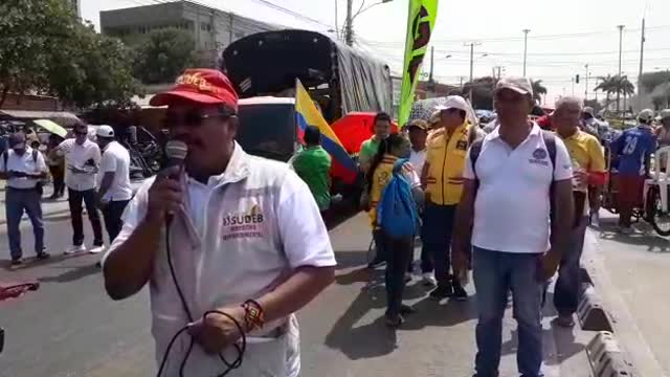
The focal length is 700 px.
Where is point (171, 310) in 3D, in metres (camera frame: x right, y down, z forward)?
(-0.48, 0.36, 2.06)

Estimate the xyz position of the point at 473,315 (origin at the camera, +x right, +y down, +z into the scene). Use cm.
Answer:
(123, 113, 623)

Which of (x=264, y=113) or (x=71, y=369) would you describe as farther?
(x=264, y=113)

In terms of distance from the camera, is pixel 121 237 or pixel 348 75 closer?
pixel 121 237

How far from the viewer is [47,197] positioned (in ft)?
53.7

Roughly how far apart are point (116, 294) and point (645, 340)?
15.5ft

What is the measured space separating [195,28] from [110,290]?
7755 centimetres

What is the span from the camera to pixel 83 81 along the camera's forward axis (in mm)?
27250

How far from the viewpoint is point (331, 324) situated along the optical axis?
6.06m

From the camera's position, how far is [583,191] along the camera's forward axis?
5.34 m

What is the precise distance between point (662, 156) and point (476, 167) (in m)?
7.57

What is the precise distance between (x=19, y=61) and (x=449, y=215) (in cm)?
1193

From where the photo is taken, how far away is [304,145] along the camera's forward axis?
861 cm

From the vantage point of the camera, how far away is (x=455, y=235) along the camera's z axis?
174 inches

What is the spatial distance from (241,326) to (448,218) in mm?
4800

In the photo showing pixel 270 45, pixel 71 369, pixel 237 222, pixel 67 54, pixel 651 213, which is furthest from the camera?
pixel 67 54

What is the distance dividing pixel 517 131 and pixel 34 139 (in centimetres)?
1801

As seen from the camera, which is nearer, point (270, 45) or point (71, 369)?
point (71, 369)

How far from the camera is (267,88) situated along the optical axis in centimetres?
1373

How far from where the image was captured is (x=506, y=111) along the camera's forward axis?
13.2 feet

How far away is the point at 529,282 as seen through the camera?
4043mm

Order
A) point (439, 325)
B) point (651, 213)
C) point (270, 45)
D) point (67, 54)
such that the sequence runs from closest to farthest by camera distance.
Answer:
point (439, 325)
point (651, 213)
point (270, 45)
point (67, 54)

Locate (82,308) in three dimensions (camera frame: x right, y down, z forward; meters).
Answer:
(-2.40, 1.14, 6.67)
